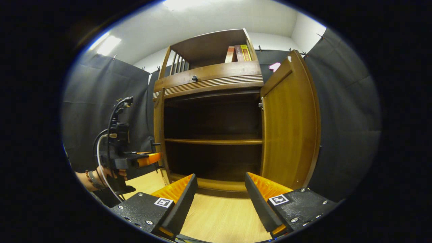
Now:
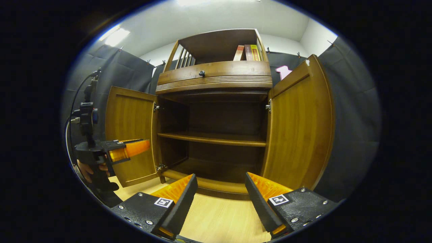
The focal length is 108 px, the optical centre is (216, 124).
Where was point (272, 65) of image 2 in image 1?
[265, 63]
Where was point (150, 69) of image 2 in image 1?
[146, 76]
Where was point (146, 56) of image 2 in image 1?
[140, 63]
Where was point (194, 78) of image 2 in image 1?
[188, 83]
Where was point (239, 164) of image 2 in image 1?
[240, 163]
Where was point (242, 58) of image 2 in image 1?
[233, 59]
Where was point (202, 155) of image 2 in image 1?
[204, 156]
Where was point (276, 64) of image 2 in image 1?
[269, 62]
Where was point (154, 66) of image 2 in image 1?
[150, 73]
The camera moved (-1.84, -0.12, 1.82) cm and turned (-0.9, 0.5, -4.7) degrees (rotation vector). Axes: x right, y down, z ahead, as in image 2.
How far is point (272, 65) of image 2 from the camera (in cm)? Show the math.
In image 1: (265, 63)
Lens distortion: too large to triangulate
Depth by eye ~ 77.5 cm
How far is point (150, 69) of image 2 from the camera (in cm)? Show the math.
In image 1: (146, 76)
Lens distortion: too large to triangulate
Depth by eye ~ 104.7 cm
